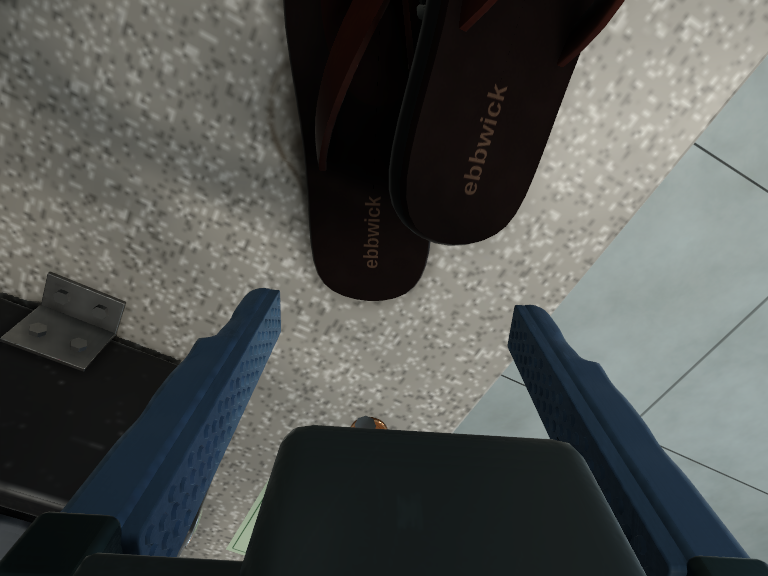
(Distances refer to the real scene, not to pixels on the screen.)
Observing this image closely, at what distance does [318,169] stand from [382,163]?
0.093ft

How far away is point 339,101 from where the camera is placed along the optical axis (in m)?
0.171

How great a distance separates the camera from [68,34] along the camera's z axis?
19.6 cm

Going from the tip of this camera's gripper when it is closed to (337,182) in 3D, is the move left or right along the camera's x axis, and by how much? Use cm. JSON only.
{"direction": "left", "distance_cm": 2.5}

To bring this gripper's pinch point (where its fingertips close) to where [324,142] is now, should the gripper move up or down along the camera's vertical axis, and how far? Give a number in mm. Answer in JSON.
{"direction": "up", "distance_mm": 68}

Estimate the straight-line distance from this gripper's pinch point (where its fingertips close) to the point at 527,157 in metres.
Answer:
0.075

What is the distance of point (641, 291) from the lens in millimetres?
1255

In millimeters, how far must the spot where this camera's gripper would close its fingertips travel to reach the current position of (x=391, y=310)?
93

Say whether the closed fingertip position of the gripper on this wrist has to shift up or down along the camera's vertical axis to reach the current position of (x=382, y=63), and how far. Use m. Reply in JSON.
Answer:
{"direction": "up", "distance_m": 0.100}

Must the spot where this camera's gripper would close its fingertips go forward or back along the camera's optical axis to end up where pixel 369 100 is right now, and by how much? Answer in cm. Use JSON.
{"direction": "forward", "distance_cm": 2.7}

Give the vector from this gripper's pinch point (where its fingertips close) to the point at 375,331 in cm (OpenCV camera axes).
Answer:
(-0.9, 1.4, 10.0)

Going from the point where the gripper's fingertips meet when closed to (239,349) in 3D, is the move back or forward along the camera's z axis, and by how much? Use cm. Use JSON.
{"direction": "back", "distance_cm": 4.3}

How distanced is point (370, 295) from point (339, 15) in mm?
123

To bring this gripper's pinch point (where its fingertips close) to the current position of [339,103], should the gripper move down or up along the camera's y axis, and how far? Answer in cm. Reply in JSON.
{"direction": "up", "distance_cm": 7.7}

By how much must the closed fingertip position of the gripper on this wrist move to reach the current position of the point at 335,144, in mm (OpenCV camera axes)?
(-25, -72, 36)

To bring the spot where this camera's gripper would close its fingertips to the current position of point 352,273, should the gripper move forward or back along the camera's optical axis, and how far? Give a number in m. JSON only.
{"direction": "forward", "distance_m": 0.066}

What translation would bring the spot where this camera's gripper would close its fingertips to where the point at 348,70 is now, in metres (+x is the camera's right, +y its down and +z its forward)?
(-0.016, -0.086, -0.005)

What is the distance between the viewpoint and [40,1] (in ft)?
0.624

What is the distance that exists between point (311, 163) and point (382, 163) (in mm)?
31

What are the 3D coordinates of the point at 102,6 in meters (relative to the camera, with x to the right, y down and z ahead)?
(-0.113, -0.113, 0.191)
